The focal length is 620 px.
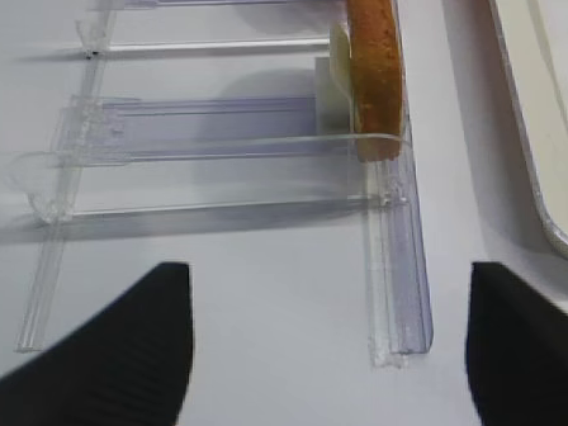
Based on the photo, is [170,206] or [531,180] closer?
[531,180]

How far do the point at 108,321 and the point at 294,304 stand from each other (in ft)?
0.647

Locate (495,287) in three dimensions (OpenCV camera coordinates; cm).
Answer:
(3.5, 1.2, 10.2)

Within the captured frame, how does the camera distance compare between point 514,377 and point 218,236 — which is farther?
point 218,236

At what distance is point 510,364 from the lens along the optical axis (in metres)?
0.097

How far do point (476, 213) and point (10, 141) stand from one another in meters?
0.248

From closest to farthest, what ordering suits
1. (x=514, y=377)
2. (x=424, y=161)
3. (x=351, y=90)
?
(x=514, y=377), (x=351, y=90), (x=424, y=161)

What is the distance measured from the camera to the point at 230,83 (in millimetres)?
353

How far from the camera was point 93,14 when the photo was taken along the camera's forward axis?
38.6 cm

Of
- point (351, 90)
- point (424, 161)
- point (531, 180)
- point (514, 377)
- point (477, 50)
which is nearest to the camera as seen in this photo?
point (514, 377)

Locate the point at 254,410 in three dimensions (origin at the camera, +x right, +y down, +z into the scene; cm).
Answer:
(-1.2, 8.2, 26.9)

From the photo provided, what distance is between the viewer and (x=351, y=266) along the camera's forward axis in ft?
0.966

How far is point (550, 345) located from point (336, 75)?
20.2 centimetres

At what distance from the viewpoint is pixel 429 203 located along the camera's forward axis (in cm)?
30.6

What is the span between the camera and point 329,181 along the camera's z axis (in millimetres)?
317

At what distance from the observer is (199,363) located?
281 mm

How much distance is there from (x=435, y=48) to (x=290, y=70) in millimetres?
86

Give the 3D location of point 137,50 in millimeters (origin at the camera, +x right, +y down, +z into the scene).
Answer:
(-87, -97, 370)

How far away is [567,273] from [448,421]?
0.089 m

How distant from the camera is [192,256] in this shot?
304 mm

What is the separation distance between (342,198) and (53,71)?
18.7 centimetres

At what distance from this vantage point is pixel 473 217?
0.988 feet
